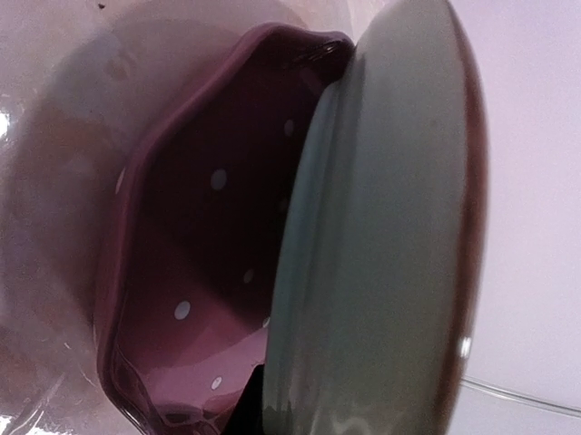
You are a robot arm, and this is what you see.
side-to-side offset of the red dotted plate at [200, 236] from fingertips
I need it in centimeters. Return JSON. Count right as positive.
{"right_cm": -3.0}
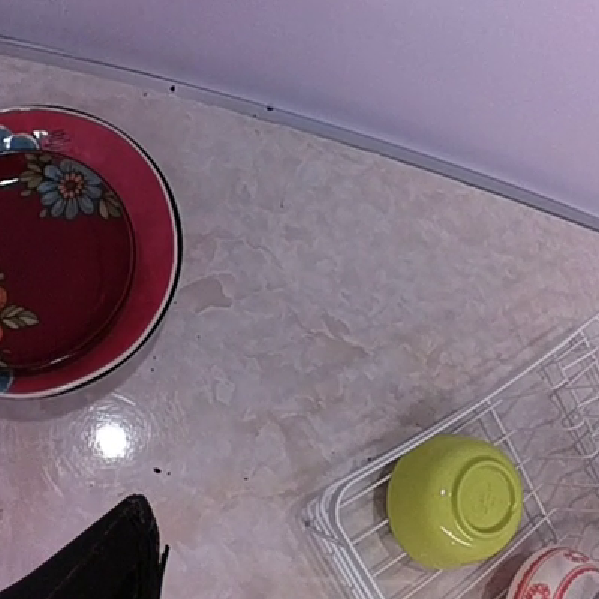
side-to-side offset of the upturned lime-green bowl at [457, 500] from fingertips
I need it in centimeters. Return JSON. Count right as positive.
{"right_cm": 5.6}
